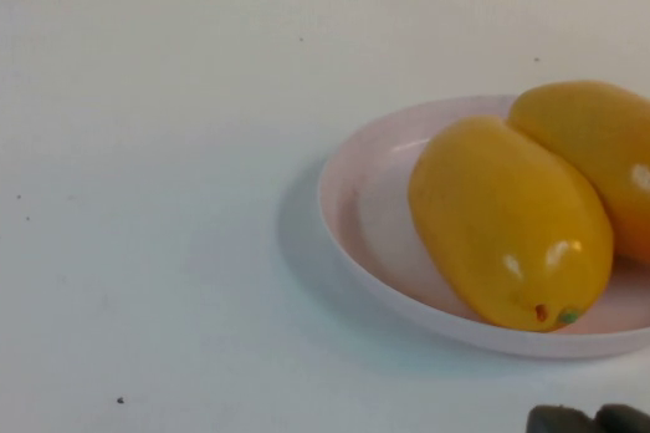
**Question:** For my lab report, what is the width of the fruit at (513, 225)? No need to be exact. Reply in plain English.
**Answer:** The real width of the fruit at (513, 225) is roughly 60 mm.

